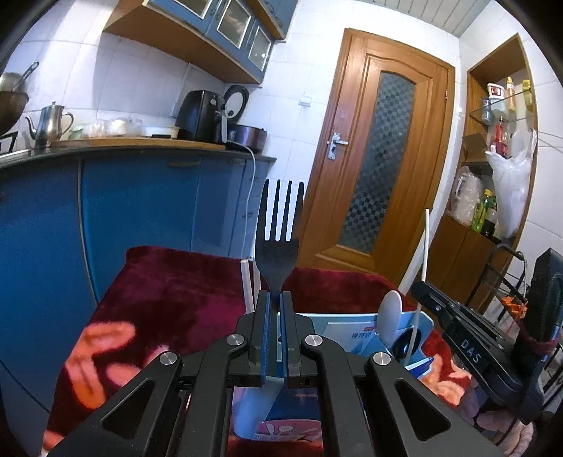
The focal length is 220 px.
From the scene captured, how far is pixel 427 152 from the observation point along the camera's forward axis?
3.583ft

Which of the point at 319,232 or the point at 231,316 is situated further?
the point at 319,232

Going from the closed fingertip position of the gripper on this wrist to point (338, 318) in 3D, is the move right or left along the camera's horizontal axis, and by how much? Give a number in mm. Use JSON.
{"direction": "right", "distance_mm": 51}

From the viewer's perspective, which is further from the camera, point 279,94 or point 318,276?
point 279,94

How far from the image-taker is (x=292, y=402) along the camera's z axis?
0.102 m

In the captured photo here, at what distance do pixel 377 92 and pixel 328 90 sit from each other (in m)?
0.335

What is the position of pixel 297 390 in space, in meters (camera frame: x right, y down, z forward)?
(0.011, 0.082, 0.098)

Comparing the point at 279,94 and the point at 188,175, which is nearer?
the point at 188,175

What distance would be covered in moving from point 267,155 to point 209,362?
1503 mm

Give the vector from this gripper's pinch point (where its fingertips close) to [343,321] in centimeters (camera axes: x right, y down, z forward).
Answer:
(5.6, 3.3, 3.7)

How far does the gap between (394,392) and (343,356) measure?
0.024 m

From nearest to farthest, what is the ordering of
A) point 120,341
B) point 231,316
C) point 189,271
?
1. point 120,341
2. point 231,316
3. point 189,271

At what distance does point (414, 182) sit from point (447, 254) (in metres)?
0.529

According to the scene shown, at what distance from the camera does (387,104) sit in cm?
107.3

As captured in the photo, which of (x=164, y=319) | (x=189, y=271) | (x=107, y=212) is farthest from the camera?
(x=107, y=212)

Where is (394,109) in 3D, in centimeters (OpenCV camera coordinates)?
(76.7, -85.6, 107.0)

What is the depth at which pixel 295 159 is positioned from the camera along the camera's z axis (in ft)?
4.547

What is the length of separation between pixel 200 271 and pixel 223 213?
0.714 metres

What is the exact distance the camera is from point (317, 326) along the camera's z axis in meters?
0.163

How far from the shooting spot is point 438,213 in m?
1.156

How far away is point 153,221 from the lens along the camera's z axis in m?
0.596

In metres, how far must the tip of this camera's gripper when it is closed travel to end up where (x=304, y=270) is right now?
0.329

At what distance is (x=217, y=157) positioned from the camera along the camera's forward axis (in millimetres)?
819

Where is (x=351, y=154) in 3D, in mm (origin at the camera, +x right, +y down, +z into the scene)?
(476, -545, 1248)

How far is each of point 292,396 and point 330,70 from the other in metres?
1.635

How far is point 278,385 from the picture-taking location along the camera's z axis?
96 mm

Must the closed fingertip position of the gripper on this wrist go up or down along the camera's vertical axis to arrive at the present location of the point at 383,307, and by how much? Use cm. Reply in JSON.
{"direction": "down", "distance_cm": 2.0}
